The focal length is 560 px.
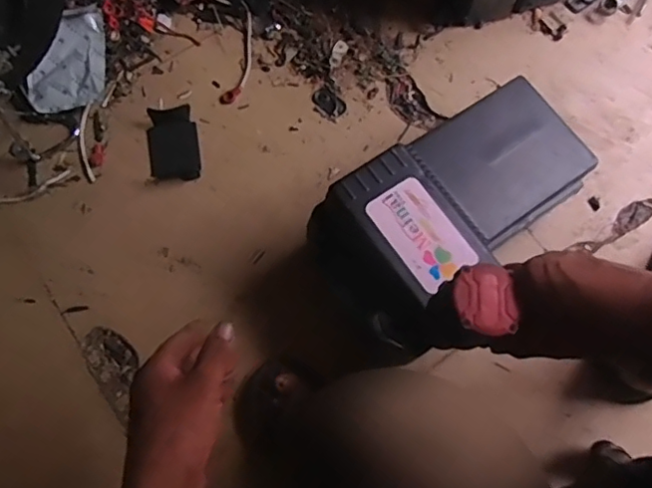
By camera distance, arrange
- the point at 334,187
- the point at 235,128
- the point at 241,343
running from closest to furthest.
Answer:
the point at 334,187 → the point at 241,343 → the point at 235,128

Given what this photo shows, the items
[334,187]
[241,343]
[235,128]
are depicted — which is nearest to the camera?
[334,187]

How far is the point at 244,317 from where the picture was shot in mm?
774

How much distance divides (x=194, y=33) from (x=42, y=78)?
23.6cm

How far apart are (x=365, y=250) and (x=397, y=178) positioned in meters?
0.093

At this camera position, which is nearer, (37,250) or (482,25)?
(37,250)

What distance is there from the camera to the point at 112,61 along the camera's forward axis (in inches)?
33.55

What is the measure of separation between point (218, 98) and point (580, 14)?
1.901ft

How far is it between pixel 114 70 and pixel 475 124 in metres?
0.539

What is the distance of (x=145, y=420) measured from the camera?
1.293 ft

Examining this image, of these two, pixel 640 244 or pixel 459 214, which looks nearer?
pixel 459 214

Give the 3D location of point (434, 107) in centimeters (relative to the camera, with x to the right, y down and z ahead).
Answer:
(16.3, -20.7, 85.2)

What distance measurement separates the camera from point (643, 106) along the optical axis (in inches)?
33.35

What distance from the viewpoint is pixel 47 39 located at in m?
0.749

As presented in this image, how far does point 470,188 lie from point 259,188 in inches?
11.63

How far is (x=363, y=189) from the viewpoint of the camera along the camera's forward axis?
63.3 cm

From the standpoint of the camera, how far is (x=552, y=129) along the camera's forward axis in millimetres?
706

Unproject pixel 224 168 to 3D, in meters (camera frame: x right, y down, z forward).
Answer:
(-0.146, -0.108, 0.814)

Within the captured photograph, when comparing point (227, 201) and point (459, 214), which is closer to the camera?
point (459, 214)

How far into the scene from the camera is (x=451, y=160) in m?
0.690

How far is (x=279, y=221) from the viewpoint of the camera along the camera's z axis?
2.612ft

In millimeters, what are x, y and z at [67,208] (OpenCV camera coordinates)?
(-366, -50, 799)

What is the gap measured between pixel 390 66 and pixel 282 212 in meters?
0.284
